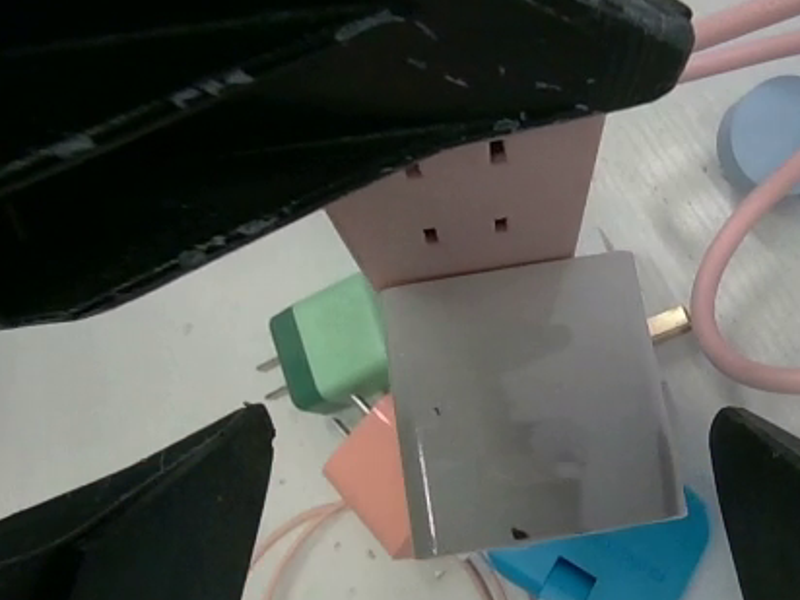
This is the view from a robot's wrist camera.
Counting pixel rows from the top of the image, which of the blue plug at pixel (612,585) or the pink power strip at pixel (501,204) has the higher row index? Answer: the blue plug
If the gripper always grabs whichever remaining object is closest to the camera, would it grab the pink power strip at pixel (501,204) later than the blue plug at pixel (612,585)? Answer: no
